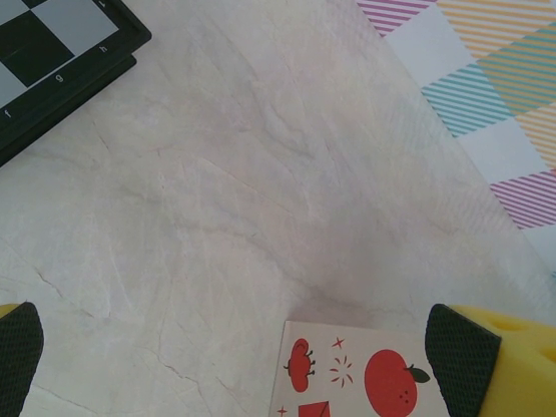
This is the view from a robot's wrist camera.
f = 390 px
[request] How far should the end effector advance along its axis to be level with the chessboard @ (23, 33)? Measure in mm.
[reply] Looks like 194 millimetres.
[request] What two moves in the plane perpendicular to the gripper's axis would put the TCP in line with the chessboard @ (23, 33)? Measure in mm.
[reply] It's 131 millimetres to the left and 46 millimetres up in the gripper's frame.
